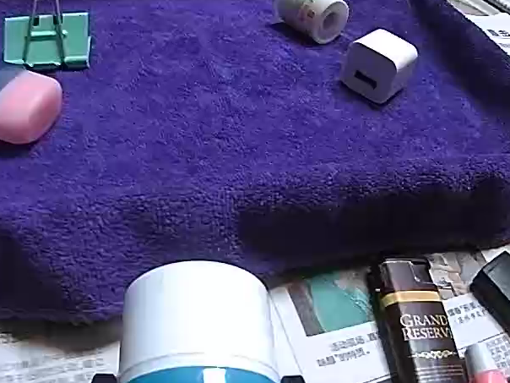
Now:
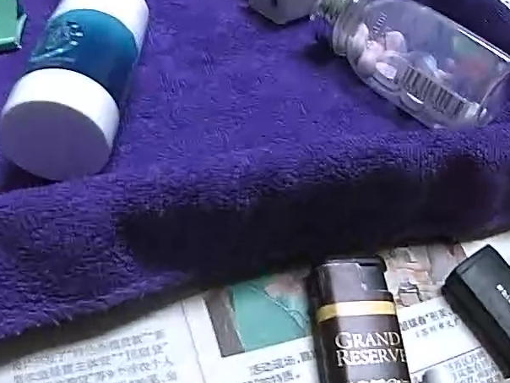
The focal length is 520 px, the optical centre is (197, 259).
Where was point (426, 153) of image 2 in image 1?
[464, 173]
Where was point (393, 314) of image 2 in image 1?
[439, 302]
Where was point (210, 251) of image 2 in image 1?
[301, 245]
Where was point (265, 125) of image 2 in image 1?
[319, 149]
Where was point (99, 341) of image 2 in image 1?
hidden
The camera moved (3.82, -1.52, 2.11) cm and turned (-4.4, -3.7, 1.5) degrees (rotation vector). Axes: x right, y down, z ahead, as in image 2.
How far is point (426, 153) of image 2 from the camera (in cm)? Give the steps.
In image 1: (464, 173)
Lens distortion: too large to triangulate
Depth by eye ≈ 13.0 cm
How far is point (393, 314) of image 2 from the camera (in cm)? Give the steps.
In image 1: (439, 302)
Lens distortion: too large to triangulate
Depth by eye ≈ 13.2 cm
